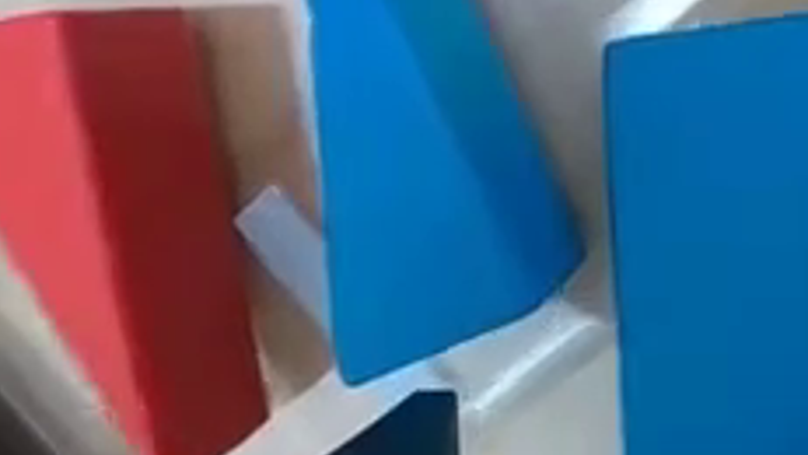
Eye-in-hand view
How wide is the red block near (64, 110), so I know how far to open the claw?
About 3.0 centimeters.
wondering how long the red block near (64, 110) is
About 6.0 centimeters.
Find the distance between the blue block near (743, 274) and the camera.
About 13.2 centimeters.
